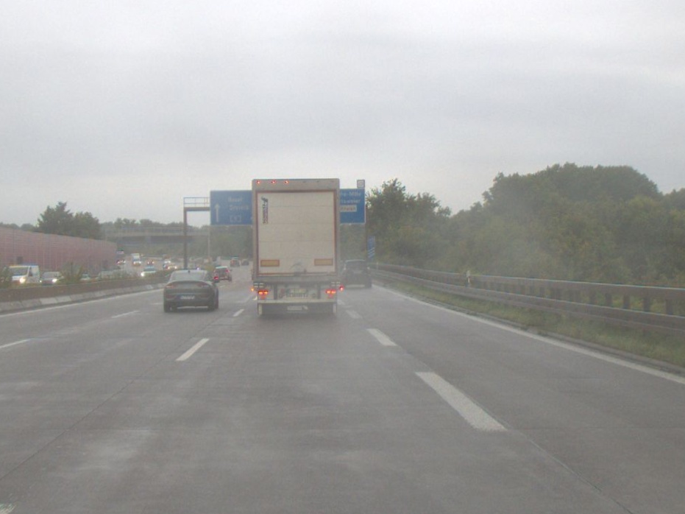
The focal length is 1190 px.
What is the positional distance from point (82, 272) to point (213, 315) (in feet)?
95.3

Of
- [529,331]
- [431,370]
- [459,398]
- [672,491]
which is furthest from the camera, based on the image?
[529,331]

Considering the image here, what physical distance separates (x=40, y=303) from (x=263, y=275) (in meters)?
18.7

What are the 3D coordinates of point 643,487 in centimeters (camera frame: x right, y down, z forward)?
(211, 154, 838)

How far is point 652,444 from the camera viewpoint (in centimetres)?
1044

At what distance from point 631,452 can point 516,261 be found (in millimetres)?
50297

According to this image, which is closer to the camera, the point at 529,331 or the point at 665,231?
the point at 529,331

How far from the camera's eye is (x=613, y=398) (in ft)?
45.9

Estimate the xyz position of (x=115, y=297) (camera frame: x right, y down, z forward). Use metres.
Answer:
(-12.48, 2.11, 64.91)

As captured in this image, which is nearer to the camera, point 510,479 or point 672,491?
point 672,491

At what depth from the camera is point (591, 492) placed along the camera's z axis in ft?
26.9

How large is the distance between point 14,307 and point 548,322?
24572mm

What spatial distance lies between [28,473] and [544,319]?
72.7 ft

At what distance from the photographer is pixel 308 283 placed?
3416 centimetres

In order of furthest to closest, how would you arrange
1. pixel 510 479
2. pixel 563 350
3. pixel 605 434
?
pixel 563 350 > pixel 605 434 > pixel 510 479

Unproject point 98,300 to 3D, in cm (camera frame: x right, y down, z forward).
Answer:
(-1197, 206, 5799)

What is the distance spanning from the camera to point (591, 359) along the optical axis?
19719 millimetres

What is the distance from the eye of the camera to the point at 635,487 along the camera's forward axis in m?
8.31

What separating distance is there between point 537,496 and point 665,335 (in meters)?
13.4

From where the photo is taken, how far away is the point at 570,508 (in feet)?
24.9

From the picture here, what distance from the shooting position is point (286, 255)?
34.2 meters

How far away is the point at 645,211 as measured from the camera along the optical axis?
248ft

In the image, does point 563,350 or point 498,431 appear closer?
point 498,431
